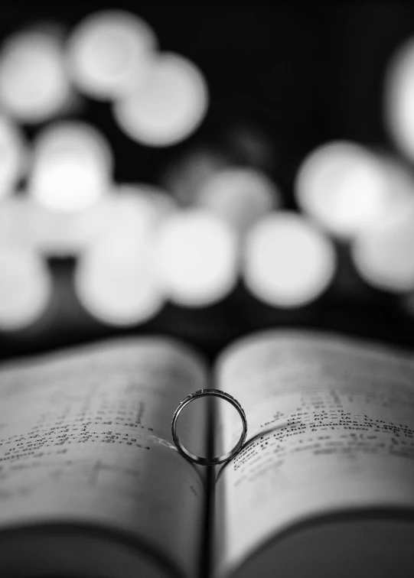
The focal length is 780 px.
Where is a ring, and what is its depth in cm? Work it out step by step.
Pixel: (197, 457)
Opposite edges: (204, 465), (213, 389)
Span in pixels = √((213 - 204)² + (465 - 389)²) = 77 px
Real span ≈ 2.1 cm
Distance = focal length × real span / span in pixels = 780 × 2.1 / 77 = 21.3 cm
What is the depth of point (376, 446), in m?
0.201
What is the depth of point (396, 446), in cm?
20.2
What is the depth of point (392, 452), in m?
0.200
